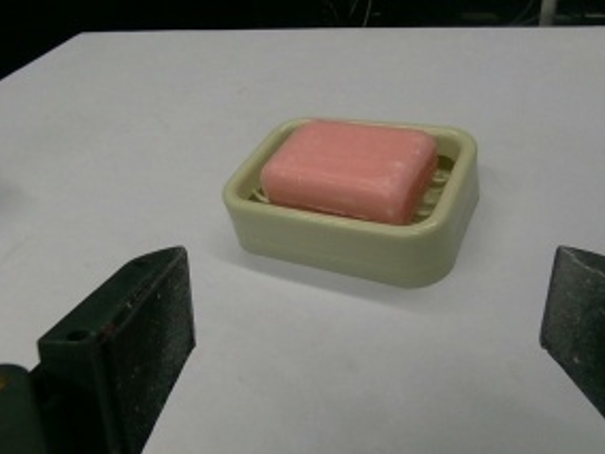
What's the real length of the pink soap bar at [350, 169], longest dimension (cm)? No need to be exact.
8 cm.
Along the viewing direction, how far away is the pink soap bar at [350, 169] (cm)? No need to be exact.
22 cm.
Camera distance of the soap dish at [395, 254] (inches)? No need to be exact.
8 in.
